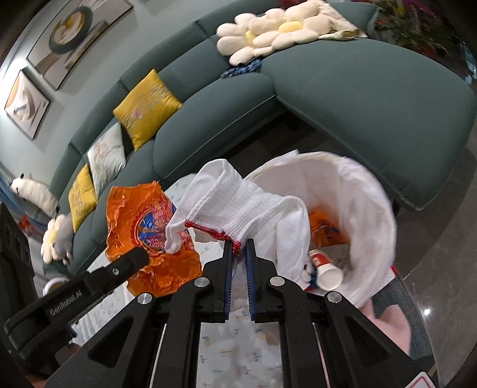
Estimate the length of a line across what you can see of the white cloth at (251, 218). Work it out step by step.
Physical span ~ 9.4 cm
Opposite edges: (180, 202), (309, 231)
Span in pixels = sqrt((309 - 180)**2 + (231 - 202)**2) = 132 px
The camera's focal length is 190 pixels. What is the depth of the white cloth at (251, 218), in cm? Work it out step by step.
Depth = focal length * physical span / span in pixels = 190 * 9.4 / 132 = 13.5 cm
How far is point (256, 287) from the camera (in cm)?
7.7
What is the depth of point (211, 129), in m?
0.773
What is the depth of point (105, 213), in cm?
91.1
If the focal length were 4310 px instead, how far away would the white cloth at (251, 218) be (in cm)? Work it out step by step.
Depth = focal length * physical span / span in pixels = 4310 * 9.4 / 132 = 306.9 cm
